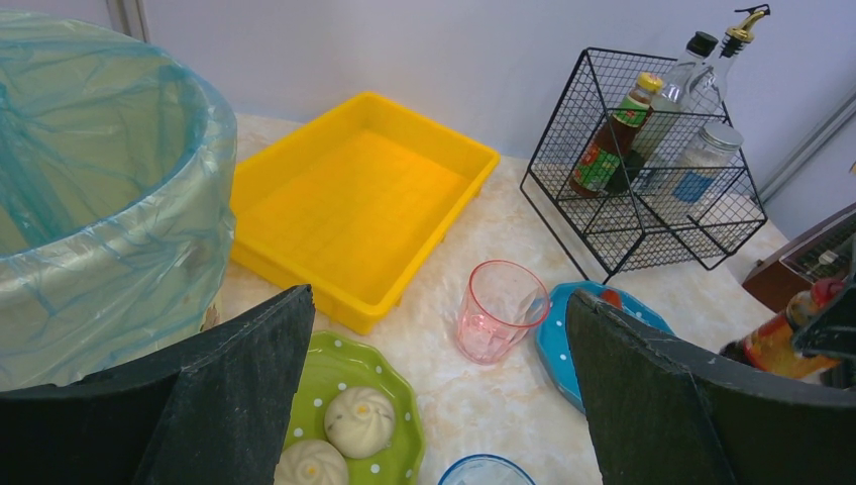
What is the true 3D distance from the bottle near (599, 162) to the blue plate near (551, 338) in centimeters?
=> 29.1 cm
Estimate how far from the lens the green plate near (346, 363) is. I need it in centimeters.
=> 42.0 cm
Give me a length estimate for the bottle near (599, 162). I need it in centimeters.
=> 19.0 cm
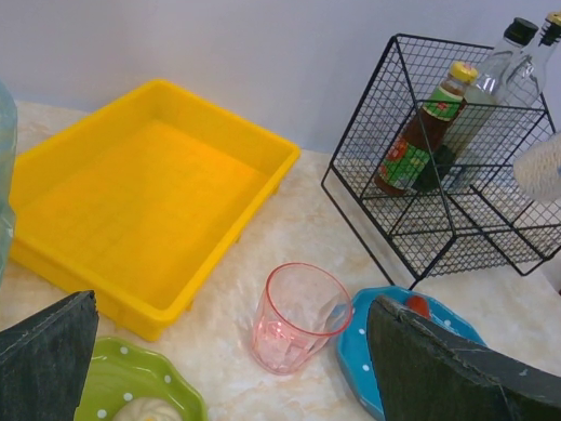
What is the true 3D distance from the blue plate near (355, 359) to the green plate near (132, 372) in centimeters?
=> 23.2 cm
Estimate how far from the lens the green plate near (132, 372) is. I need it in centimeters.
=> 41.8 cm
